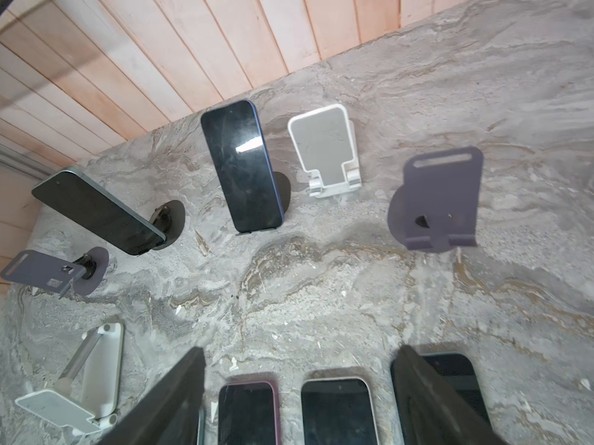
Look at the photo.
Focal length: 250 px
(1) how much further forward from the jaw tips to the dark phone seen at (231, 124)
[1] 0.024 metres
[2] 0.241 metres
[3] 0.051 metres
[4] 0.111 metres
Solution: [2] 0.241 metres
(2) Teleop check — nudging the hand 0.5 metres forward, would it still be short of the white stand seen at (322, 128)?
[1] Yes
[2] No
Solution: [2] No
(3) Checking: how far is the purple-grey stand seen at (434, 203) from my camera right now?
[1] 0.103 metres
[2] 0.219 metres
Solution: [2] 0.219 metres
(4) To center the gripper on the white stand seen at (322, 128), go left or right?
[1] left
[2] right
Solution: [2] right
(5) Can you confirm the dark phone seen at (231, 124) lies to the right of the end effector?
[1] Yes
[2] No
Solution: [2] No
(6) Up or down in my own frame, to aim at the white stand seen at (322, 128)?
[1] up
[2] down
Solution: [1] up
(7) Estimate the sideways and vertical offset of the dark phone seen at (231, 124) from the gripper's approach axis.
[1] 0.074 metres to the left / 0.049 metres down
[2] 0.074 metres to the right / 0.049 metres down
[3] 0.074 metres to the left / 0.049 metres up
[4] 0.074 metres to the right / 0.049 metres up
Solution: [3] 0.074 metres to the left / 0.049 metres up
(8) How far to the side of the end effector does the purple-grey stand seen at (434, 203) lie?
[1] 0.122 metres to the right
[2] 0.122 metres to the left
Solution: [1] 0.122 metres to the right
